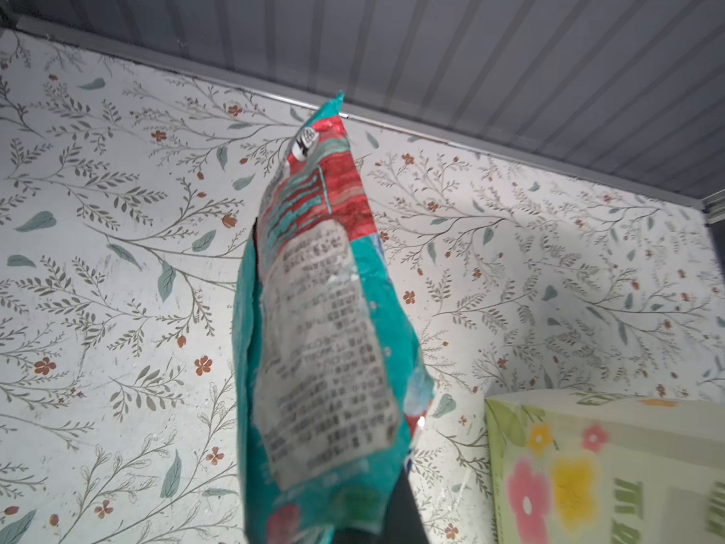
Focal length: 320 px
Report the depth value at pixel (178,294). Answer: I'd say 33.9 cm.
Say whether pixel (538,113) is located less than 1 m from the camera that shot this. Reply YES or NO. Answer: YES.
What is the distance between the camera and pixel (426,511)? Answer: The depth is 32.6 cm.
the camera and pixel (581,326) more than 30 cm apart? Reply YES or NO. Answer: YES.
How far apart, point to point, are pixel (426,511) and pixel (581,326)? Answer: It's about 31.7 cm.
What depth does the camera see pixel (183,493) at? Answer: It's 28.9 cm away.
